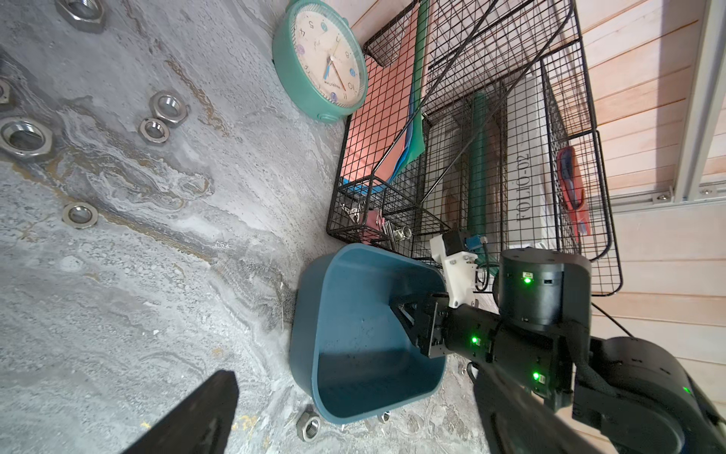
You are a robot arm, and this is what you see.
Query: Q: how far are the fingertips from the small silver nut near <167, 106>? Report lengths in centimeters. Reply in plain English.
Result: Roughly 24.4 centimetres.
Query: In the wrist cam view, is the shiny nut near <152, 128> up or down from where the gripper points, and by how much? Report lengths in centimeters. Reply in plain English.
Result: Should be 6.5 centimetres up.
Query: what depth is the shiny nut near <152, 128> at
Report lengths in centimeters. Reply in plain English.
Result: The camera is 20.6 centimetres from the shiny nut near <152, 128>.
Query: How far should you strafe to line up with the shiny nut near <152, 128>? Report lengths in centimeters. Reply in plain English.
Result: 16.5 centimetres to the left or so.
